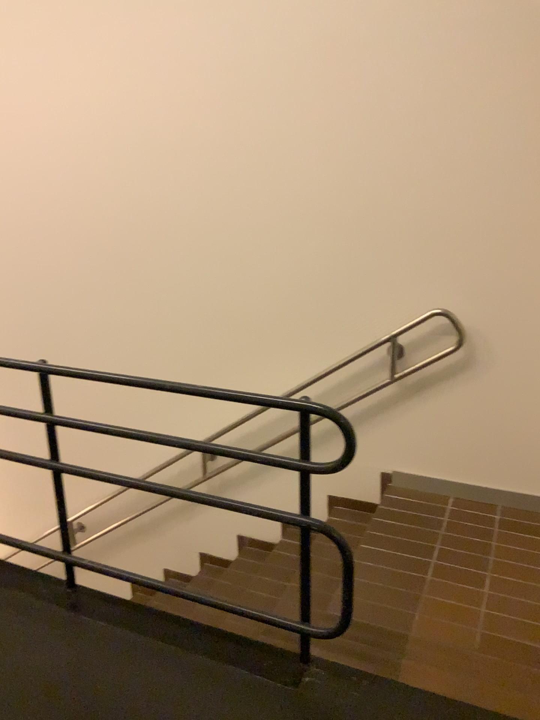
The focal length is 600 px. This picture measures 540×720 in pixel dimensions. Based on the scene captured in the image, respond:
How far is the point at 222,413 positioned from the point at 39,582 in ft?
4.30

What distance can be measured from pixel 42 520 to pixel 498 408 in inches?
120

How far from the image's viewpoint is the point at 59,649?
1.95 meters

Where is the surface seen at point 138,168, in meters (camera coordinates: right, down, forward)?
(-0.66, -0.92, 3.02)

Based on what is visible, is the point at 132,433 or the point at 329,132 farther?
the point at 329,132

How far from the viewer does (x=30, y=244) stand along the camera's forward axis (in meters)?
3.47

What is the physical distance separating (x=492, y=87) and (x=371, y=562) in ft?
6.18

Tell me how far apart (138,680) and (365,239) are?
1.90 m

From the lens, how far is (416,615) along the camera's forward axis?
207 centimetres

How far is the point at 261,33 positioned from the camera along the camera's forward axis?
257 centimetres

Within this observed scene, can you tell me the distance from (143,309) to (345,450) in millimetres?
1622

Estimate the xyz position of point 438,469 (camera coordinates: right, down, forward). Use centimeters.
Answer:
(80, 55, 282)

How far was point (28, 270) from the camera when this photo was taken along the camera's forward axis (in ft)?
11.6

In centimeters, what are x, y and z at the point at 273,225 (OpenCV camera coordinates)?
(2, -60, 281)

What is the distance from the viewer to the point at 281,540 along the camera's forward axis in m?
3.16

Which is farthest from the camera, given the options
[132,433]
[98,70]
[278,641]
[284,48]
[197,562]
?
[197,562]

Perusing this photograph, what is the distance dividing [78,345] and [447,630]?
2499 mm

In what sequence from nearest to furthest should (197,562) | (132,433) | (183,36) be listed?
(132,433) < (183,36) < (197,562)

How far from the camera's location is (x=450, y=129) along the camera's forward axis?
237 cm

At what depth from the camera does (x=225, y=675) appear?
6.02 feet

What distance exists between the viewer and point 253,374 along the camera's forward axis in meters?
3.10

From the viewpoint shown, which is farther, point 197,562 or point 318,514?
point 197,562

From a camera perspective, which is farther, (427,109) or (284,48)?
(284,48)
